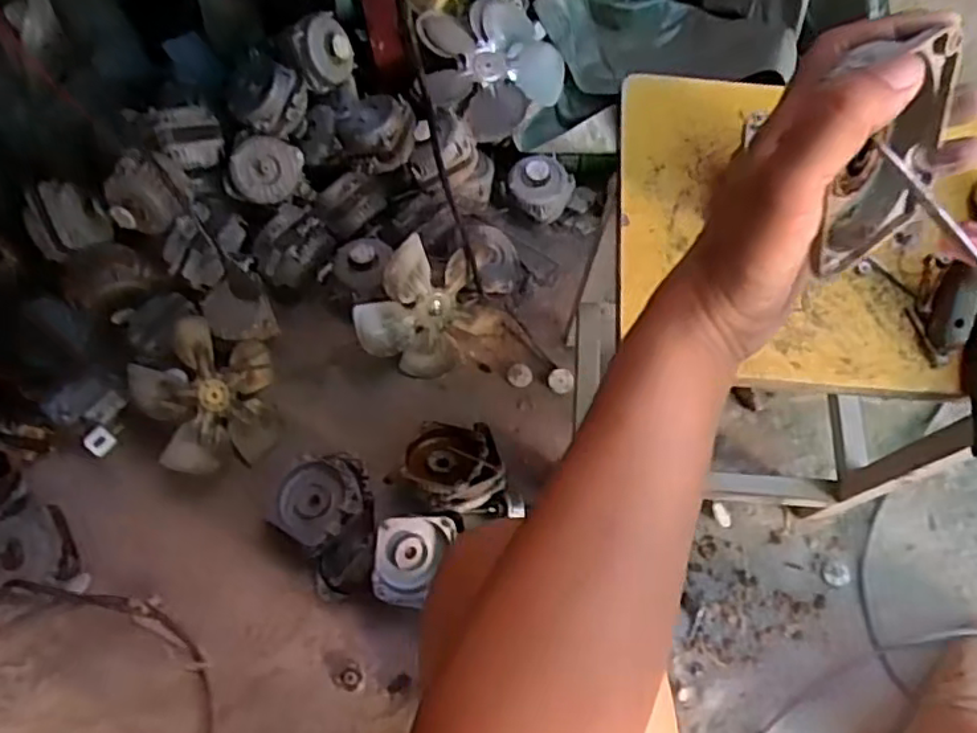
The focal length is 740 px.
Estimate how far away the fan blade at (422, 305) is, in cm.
88.8
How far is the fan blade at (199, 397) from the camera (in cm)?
84.7
